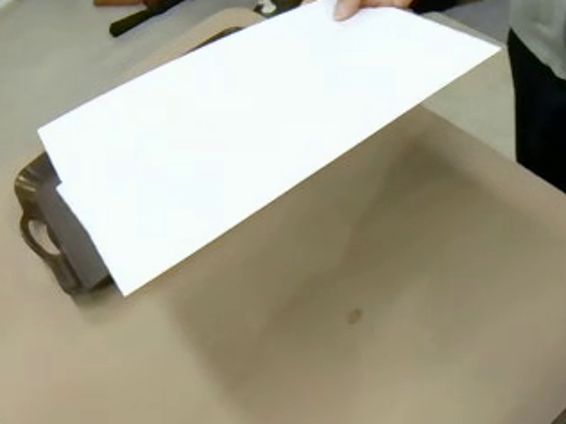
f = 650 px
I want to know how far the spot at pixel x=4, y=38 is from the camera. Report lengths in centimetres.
about 361.6 centimetres
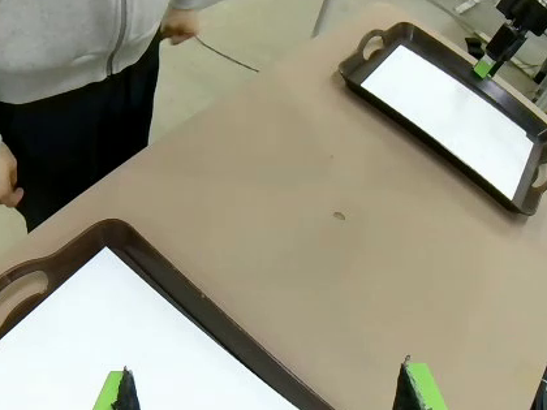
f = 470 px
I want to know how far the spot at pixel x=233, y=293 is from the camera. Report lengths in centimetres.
about 50.1 centimetres
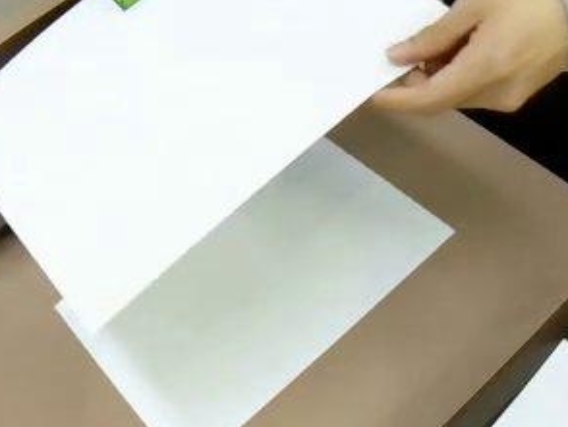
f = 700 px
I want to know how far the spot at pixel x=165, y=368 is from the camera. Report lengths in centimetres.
about 55.2 centimetres
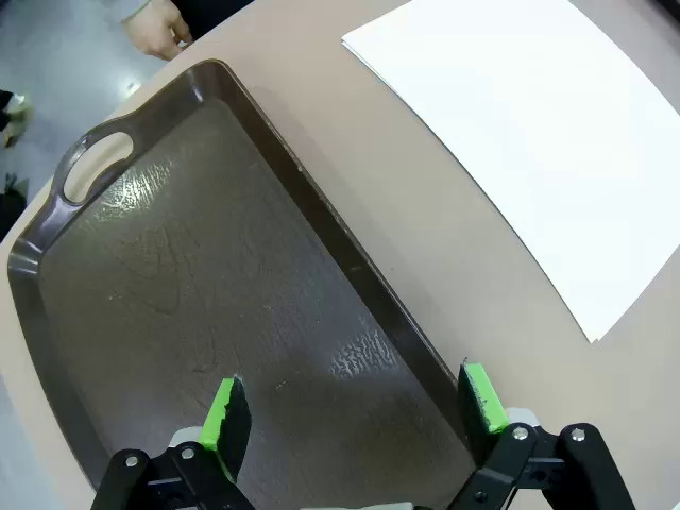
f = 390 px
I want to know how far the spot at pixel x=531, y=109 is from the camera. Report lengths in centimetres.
about 24.5 centimetres
